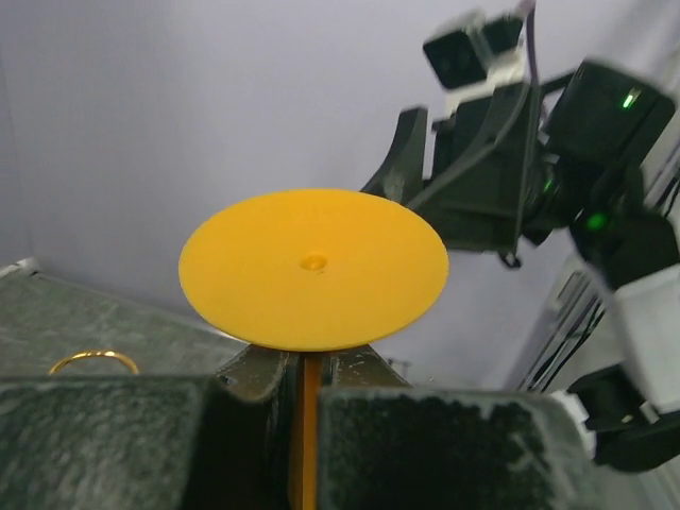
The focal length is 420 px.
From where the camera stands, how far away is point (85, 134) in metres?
0.701

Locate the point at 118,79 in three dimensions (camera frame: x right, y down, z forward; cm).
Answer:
(-34.8, -28.2, 65.0)

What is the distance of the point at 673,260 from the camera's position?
1.060 ft

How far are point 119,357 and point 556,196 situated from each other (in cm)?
64.6

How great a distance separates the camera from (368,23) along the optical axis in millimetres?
574

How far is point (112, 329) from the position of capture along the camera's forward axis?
72.5cm

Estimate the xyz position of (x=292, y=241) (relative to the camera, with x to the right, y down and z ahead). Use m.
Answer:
(-0.014, -0.005, 0.124)

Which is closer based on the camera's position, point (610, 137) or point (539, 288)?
point (610, 137)

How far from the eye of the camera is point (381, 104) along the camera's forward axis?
0.615 m

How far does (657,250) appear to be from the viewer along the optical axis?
1.039 feet

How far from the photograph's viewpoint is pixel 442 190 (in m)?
0.226

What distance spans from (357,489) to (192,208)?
2.482ft

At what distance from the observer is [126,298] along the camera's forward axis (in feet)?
2.771

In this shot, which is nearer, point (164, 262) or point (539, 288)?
point (539, 288)

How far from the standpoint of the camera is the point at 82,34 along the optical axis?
2.059 ft

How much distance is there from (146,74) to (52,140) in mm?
227

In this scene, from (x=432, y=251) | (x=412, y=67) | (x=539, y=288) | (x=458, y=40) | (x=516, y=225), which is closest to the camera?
(x=432, y=251)

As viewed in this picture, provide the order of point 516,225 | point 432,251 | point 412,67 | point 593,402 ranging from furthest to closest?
point 412,67 → point 593,402 → point 516,225 → point 432,251

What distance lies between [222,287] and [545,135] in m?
0.289

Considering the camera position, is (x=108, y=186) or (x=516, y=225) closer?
(x=516, y=225)

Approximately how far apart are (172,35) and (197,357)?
512 mm

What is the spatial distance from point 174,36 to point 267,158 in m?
0.220

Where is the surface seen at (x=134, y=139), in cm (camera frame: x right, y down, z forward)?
(-34.3, -19.8, 69.2)
